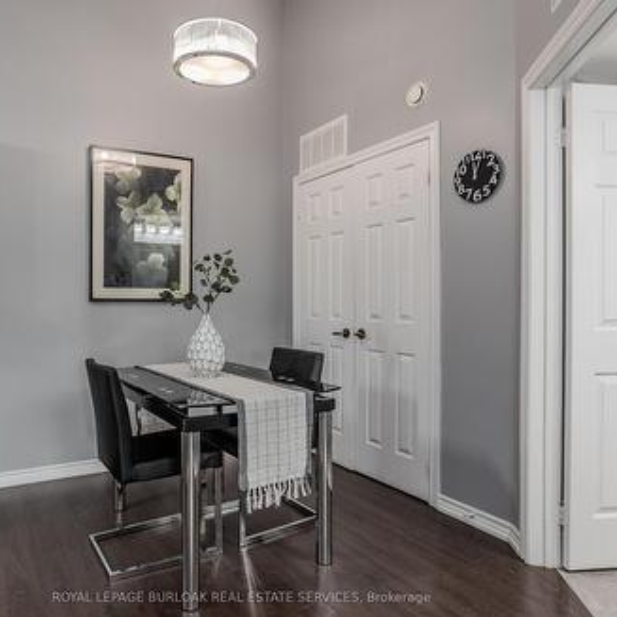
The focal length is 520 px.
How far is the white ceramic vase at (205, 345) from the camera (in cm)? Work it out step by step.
Edges: (205, 313), (205, 376)
Physical size ≈ 32.6 cm
Size in pixels = 376 − 313 = 63 px
Depth = focal length × physical size / size in pixels = 520 × 32.6 / 63 = 269.1 cm
